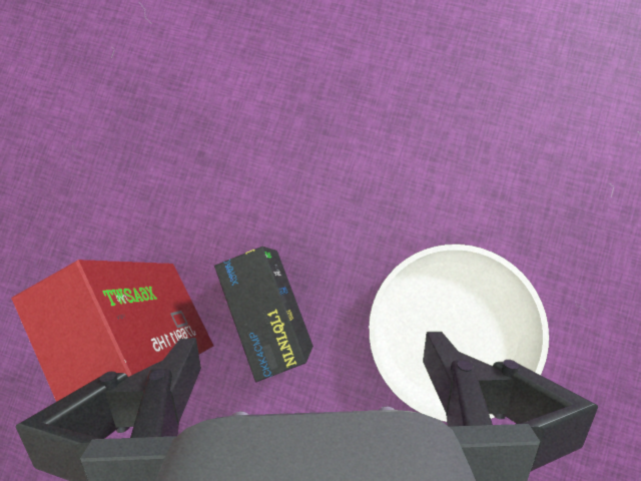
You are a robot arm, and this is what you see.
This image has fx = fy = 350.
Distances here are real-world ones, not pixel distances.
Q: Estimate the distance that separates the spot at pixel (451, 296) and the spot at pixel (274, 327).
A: About 0.096 m.
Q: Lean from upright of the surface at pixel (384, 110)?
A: About 90°.
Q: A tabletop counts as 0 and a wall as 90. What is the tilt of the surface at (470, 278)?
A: About 0°.
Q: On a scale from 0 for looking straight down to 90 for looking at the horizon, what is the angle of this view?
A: About 6°.
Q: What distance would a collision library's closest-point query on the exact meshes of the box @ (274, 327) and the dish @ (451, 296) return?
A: About 0.031 m.
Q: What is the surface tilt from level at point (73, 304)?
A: About 0°.
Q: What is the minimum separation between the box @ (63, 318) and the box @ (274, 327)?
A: About 0.028 m.
